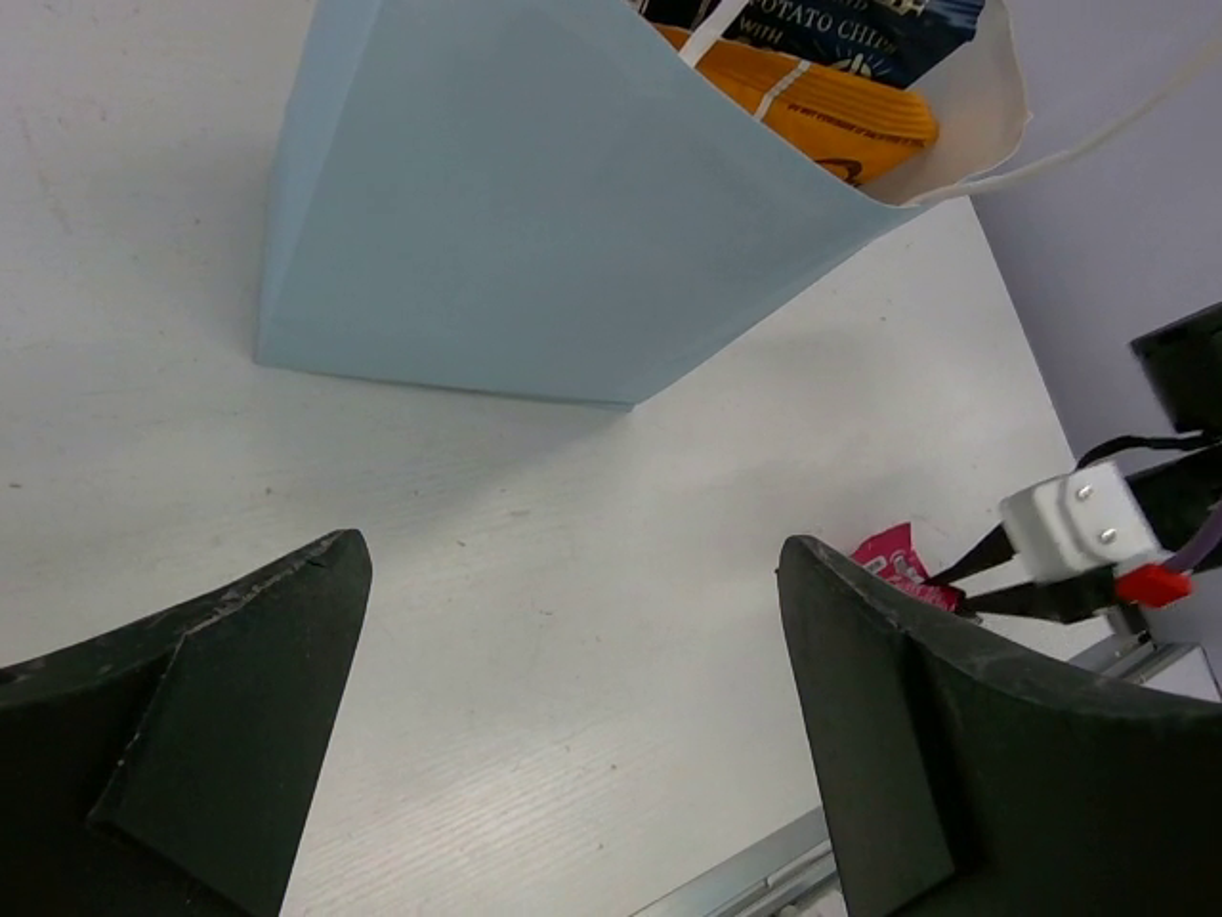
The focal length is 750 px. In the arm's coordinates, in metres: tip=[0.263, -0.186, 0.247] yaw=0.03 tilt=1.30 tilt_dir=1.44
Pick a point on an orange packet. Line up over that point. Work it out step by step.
Orange packet: at (821, 106)
Where the gripper would land: (332, 663)
Error right in the image ~ 0.069 m
Error up in the image ~ 0.138 m
Image right, in the arm's axes = (cos(yaw), sin(yaw)) = (cos(0.03), sin(0.03)) = (1.000, 0.030)
Image up, in the arm's axes = (-sin(yaw), cos(yaw)) = (-0.030, 1.000)
Move = error right * image right + error up * image up = 0.069 * (1.000, 0.030) + 0.138 * (-0.030, 1.000) = (0.065, 0.140) m
New position = tip + move = (0.263, -0.186) + (0.065, 0.140) = (0.328, -0.046) m
Length of the move = sqrt(0.065**2 + 0.140**2) = 0.154 m
Lined up to begin with (within 0.02 m)? 0.154 >= 0.02, so no
